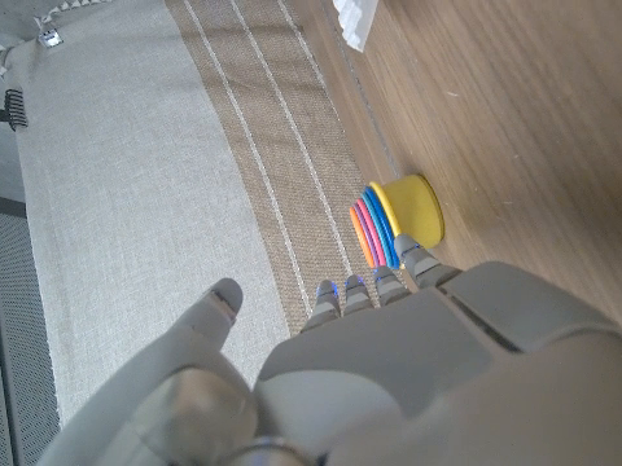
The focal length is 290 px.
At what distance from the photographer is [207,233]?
27.72 inches

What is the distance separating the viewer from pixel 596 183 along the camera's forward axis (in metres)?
0.090

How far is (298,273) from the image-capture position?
2.110 ft

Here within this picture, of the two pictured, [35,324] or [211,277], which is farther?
[35,324]

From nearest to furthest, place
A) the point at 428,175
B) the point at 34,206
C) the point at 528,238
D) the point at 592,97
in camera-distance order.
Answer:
the point at 592,97, the point at 528,238, the point at 428,175, the point at 34,206

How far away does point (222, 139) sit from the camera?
2.459 ft

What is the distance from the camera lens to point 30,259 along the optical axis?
151.0 centimetres

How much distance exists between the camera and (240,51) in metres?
0.796

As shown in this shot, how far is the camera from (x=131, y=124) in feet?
2.680

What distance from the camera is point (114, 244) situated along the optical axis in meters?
0.748

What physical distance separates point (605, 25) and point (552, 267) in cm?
9.1

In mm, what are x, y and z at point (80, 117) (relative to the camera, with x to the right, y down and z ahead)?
(-615, -287, 858)

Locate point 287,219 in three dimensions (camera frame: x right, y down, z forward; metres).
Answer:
(-0.051, -0.028, 0.673)

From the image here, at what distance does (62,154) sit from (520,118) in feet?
3.429

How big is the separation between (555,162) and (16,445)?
1.732 meters

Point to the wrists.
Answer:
(500, 376)

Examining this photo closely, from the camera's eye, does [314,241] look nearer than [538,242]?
No

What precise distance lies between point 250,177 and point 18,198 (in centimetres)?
159.1
